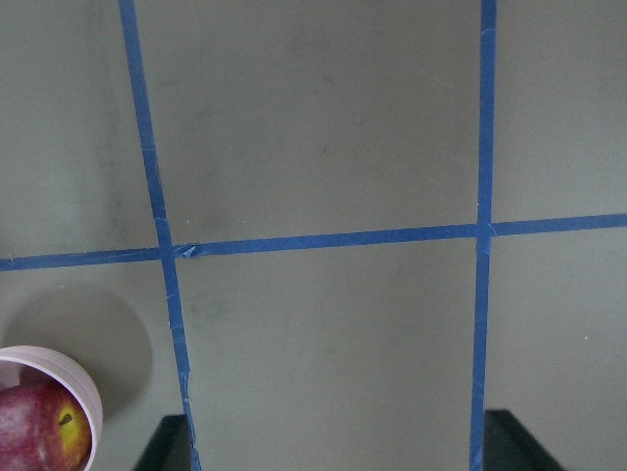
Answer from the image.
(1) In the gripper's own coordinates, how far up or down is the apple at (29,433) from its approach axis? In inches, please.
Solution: 3.2 inches down
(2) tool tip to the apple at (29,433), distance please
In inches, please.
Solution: 10.3 inches
